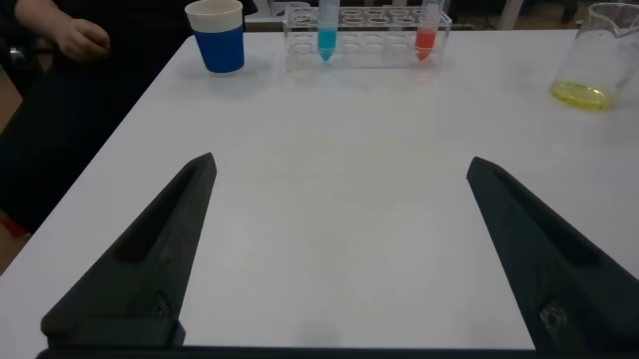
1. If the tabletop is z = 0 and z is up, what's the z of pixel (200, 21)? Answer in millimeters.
83
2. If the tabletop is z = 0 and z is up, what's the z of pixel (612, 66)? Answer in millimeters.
61
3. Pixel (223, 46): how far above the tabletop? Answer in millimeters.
48
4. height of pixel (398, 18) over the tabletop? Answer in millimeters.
58
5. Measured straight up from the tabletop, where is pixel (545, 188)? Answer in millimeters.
0
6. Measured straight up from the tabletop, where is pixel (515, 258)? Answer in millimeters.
144
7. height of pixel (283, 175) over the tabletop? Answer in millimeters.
0
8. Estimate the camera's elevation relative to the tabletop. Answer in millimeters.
230
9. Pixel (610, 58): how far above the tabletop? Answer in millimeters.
69
